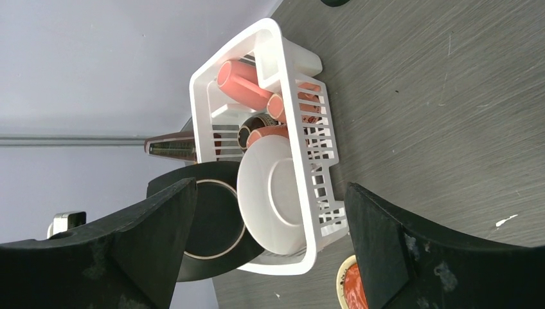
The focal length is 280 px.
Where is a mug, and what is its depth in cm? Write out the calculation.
Location: (237, 74)
Edges: (235, 100), (254, 67)
Size in the image = √((254 - 235)² + (100 - 67)²) = 38 px
True size ≈ 7.7 cm
Distance from the camera = focal length · true size / size in the image = 280 · 7.7 / 38 = 56.7 cm
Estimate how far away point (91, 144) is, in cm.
92.0
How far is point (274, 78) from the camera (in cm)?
49.2
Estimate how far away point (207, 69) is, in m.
0.600
